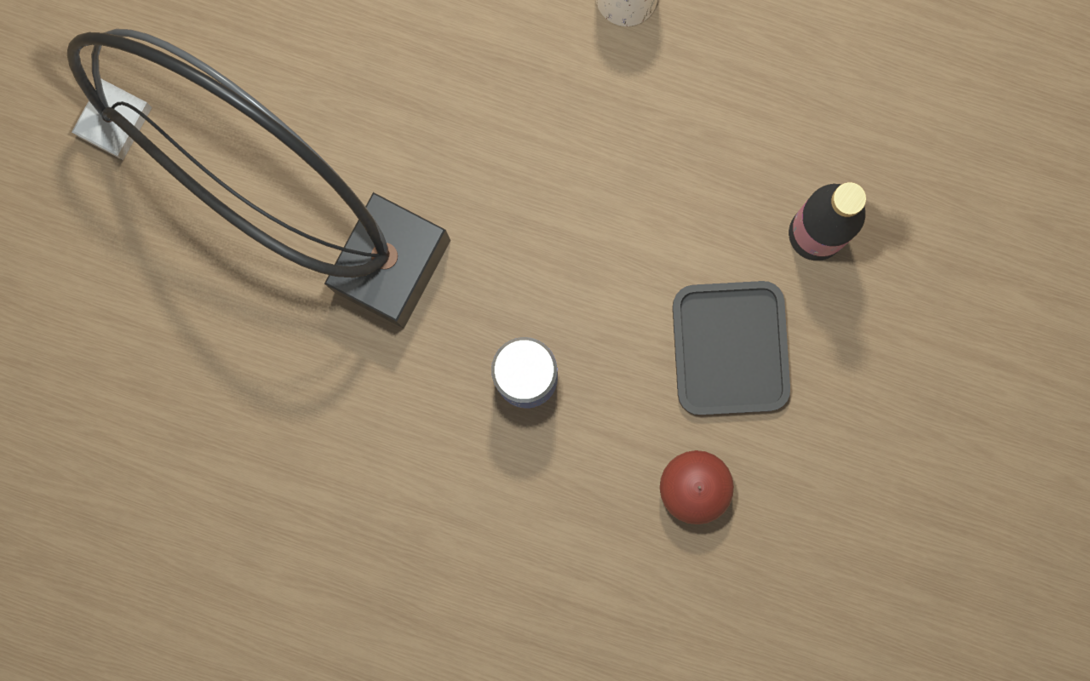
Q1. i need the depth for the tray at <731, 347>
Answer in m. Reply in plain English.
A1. About 1.93 metres.

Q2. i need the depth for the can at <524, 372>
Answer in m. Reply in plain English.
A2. About 1.81 metres.

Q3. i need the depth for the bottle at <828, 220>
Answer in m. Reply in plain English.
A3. About 1.77 metres.

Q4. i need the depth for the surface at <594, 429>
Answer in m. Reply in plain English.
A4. About 1.93 metres.

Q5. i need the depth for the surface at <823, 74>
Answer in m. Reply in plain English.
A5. About 1.96 metres.

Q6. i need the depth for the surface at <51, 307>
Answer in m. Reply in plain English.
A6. About 1.95 metres.

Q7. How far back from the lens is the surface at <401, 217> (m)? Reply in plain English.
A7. About 1.87 metres.

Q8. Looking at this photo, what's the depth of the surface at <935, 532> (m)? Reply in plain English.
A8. The depth is 1.92 metres.

